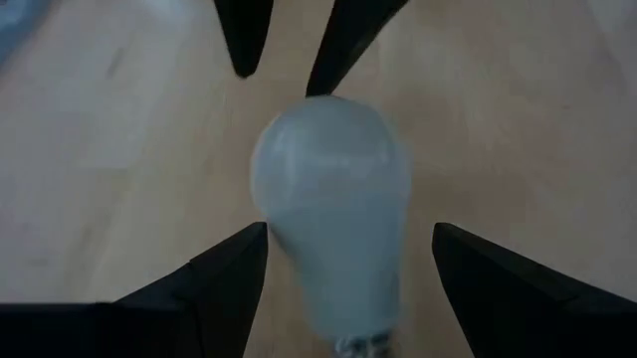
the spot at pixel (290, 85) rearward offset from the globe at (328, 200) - 8.6 cm
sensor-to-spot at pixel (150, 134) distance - 18.6 cm
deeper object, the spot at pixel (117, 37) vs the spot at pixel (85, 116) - the spot at pixel (117, 37)
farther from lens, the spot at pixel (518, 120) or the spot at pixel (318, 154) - the spot at pixel (518, 120)
